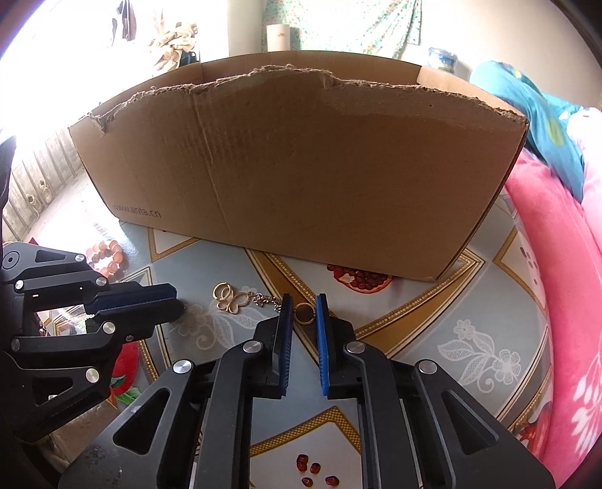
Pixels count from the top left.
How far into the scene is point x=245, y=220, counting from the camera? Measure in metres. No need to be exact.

0.13 m

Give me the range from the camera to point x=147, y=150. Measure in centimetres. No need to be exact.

10 cm

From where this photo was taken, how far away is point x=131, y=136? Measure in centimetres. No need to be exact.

9 cm

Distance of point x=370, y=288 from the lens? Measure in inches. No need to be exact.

5 in

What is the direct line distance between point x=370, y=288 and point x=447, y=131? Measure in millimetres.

99 mm

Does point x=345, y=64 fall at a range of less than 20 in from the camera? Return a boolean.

true

